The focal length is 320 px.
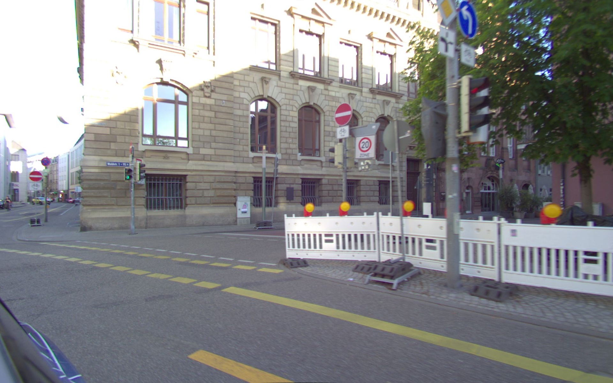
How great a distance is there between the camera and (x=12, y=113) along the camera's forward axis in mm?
53486

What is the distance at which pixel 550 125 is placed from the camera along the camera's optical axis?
728cm

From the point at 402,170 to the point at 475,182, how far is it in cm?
2711

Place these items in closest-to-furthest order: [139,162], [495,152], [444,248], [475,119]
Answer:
[475,119]
[444,248]
[139,162]
[495,152]

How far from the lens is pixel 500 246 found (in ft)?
16.3

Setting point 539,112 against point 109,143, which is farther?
point 109,143

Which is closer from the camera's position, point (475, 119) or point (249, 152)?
point (475, 119)

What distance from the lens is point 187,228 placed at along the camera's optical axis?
15.9m

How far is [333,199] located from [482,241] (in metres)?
16.4

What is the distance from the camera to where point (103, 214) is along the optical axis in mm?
15123

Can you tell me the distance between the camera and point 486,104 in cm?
494

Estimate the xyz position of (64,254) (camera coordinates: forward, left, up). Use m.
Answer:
(8.19, 6.10, -1.61)

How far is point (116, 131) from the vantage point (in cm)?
1554

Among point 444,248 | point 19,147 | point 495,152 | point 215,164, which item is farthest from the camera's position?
point 19,147

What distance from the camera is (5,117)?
2164 inches

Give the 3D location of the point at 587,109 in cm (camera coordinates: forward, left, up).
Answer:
(696, -624, 172)

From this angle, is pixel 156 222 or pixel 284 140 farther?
pixel 284 140

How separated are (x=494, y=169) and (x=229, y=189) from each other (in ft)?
85.2

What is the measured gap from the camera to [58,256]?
8.01 metres

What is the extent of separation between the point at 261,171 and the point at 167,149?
529cm

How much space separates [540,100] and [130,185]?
51.1ft

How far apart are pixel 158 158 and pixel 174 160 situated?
74 centimetres

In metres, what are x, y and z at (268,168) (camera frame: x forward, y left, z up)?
(19.33, 2.00, 1.27)
